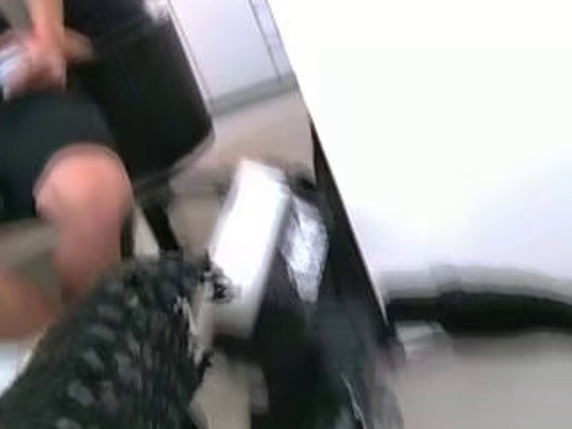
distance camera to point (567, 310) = 226 mm
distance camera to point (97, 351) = 83 mm
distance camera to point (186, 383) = 95 mm
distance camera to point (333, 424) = 190 mm
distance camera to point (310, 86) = 1082 mm
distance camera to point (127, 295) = 91 mm
